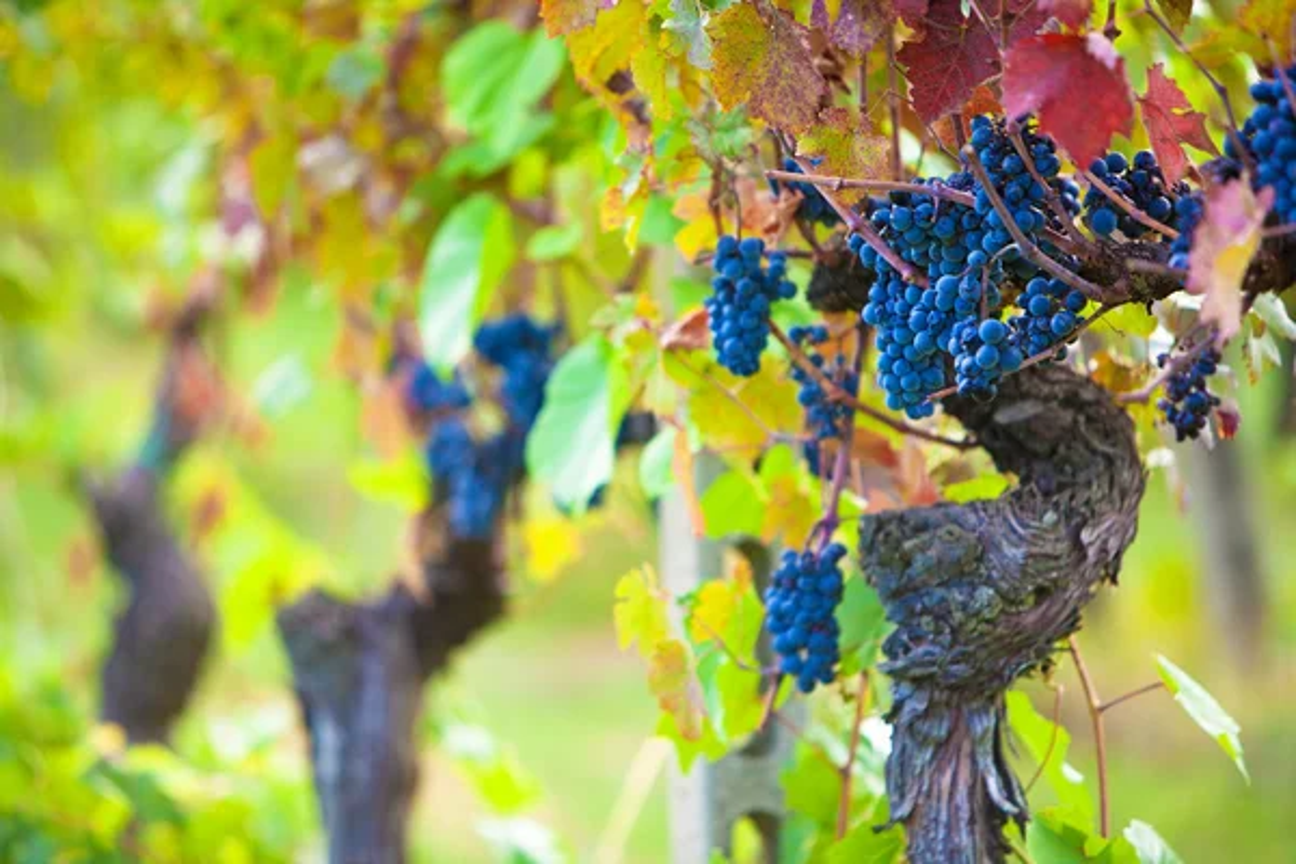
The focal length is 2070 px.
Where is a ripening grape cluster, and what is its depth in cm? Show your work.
Position in the image: (966, 277)
Edge pixels: (910, 415), (1029, 130)
Size in the image = √((1029 − 910)² + (415 − 130)²) = 309 px
Physical size ≈ 18.3 cm
Distance = focal length × physical size ÷ size in the image = 2070 × 18.3 ÷ 309 = 122.6 cm
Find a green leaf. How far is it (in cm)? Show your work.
Position in the image: (579, 424)
Edge pixels: (560, 506), (599, 335)
Size in the image = √((599 − 560)² + (506 − 335)²) = 175 px
Physical size ≈ 14.7 cm
Distance = focal length × physical size ÷ size in the image = 2070 × 14.7 ÷ 175 = 173.9 cm
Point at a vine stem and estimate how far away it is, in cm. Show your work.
Position in the image: (875, 186)
Edge pixels: (765, 173), (975, 199)
Size in the image = √((975 − 765)² + (199 − 173)²) = 212 px
Physical size ≈ 12.5 cm
Distance = focal length × physical size ÷ size in the image = 2070 × 12.5 ÷ 212 = 122.1 cm
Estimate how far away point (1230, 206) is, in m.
1.104
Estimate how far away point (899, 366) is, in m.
1.255
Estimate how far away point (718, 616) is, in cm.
155.5
